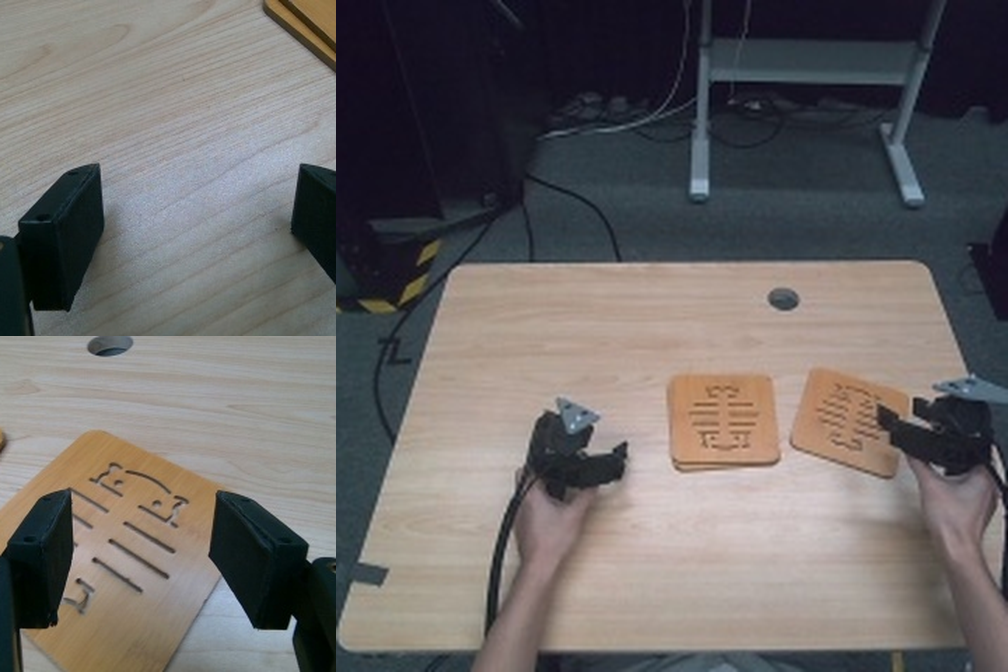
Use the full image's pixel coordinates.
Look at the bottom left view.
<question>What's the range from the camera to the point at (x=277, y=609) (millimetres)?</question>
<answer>About 83 millimetres.</answer>
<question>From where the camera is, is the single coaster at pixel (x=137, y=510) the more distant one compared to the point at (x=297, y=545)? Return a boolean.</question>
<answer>True</answer>
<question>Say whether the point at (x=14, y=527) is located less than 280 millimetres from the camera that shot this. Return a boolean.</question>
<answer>True</answer>
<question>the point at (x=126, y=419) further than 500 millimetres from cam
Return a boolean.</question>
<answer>False</answer>
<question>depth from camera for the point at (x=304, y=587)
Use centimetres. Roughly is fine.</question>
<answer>About 8 centimetres.</answer>
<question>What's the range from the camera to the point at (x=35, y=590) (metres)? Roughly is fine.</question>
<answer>About 0.07 metres.</answer>
